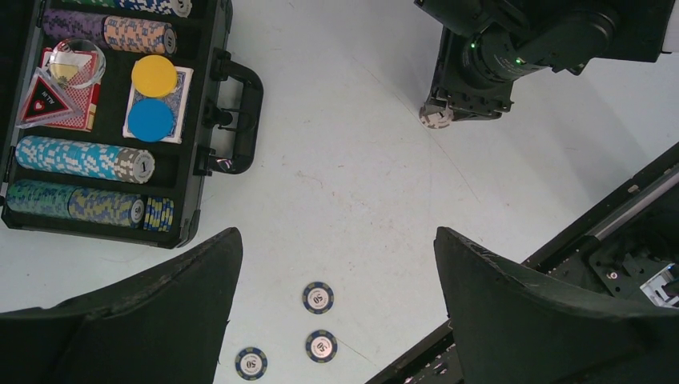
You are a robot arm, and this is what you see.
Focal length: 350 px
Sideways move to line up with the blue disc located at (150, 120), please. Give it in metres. left by 0.216m
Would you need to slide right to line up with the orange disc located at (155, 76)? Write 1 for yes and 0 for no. 0
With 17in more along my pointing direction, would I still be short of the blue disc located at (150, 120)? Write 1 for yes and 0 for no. 0
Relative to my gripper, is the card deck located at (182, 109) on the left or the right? left
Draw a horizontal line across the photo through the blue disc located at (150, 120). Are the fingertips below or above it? below
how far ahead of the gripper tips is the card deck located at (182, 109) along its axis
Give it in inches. approximately 9.8in
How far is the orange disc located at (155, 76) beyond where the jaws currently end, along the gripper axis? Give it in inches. approximately 10.8in
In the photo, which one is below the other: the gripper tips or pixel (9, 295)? pixel (9, 295)
